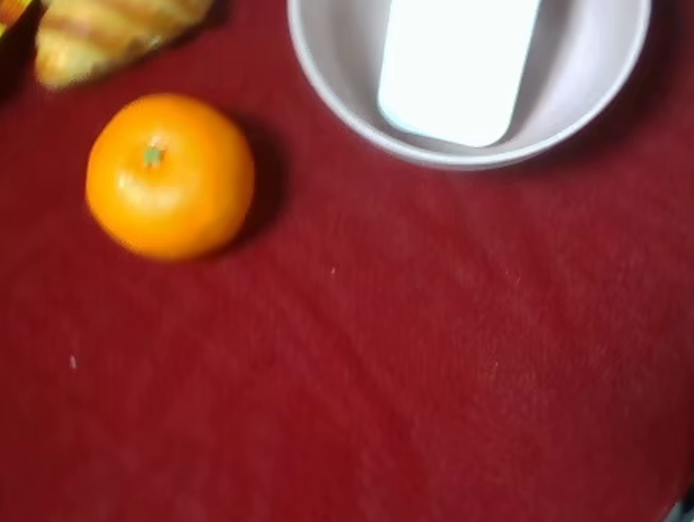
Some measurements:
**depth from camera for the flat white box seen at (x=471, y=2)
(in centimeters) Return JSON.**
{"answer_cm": 41.9}

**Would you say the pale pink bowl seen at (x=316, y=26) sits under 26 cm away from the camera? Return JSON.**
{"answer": false}

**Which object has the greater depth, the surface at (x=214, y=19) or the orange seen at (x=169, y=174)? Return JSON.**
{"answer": "surface at (x=214, y=19)"}

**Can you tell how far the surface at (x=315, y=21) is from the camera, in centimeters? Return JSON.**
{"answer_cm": 42.9}

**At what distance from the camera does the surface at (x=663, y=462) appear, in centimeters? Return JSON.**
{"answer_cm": 42.8}

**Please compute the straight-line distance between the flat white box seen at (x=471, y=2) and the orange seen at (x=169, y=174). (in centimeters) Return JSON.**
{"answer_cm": 15.1}

